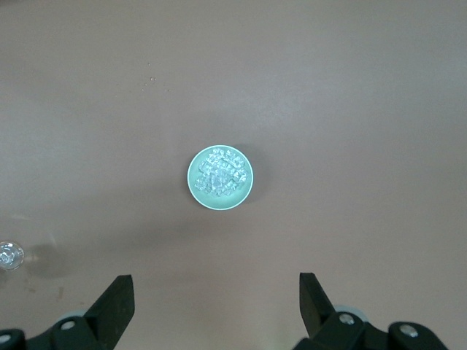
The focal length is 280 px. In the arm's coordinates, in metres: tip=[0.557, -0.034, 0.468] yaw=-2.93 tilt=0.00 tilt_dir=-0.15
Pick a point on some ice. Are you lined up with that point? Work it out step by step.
Ice: at (220, 175)
Going straight down, the gripper lands at: (228, 180)
Error right in the image ≈ -0.019 m
Error up in the image ≈ 0.011 m
Image right, in the arm's axes = (cos(yaw), sin(yaw)) = (cos(-2.93), sin(-2.93)) = (-0.978, -0.210)
Image up, in the arm's axes = (-sin(yaw), cos(yaw)) = (0.210, -0.978)
Move = error right × image right + error up × image up = -0.019 × (-0.978, -0.210) + 0.011 × (0.210, -0.978) = (0.021, -0.007) m
New position = tip + move = (0.557, -0.034) + (0.021, -0.007) = (0.578, -0.041) m
Distance to move = √(0.021² + (-0.007)²) = 0.022 m
Lined up (within 0.02 m)? 0.022 ≥ 0.02, so no
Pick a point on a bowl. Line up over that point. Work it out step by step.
Bowl: at (197, 188)
Going straight down, the gripper lands at: (228, 180)
Error right in the image ≈ -0.067 m
Error up in the image ≈ -0.015 m
Image right, in the arm's axes = (cos(yaw), sin(yaw)) = (cos(-2.93), sin(-2.93)) = (-0.978, -0.210)
Image up, in the arm's axes = (-sin(yaw), cos(yaw)) = (0.210, -0.978)
Move = error right × image right + error up × image up = -0.067 × (-0.978, -0.210) + (-0.015) × (0.210, -0.978) = (0.062, 0.029) m
New position = tip + move = (0.557, -0.034) + (0.062, 0.029) = (0.619, -0.005) m
Distance to move = √(0.062² + 0.029²) = 0.068 m
Lined up before moving (within 0.02 m)? 0.068 ≥ 0.02, so no
